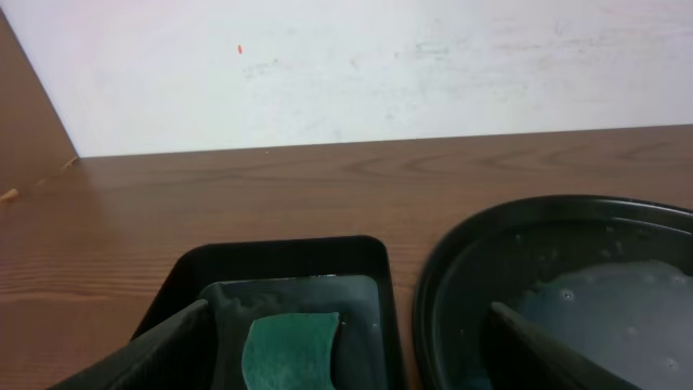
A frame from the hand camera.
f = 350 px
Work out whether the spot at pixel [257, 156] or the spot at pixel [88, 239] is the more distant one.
The spot at pixel [257, 156].
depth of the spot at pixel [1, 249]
42.8 cm.
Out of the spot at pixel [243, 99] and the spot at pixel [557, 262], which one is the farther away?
The spot at pixel [243, 99].
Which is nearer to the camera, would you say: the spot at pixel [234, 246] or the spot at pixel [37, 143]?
The spot at pixel [234, 246].
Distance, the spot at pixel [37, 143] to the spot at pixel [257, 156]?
36.7 cm.
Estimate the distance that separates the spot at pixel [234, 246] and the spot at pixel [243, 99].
32.3 cm.
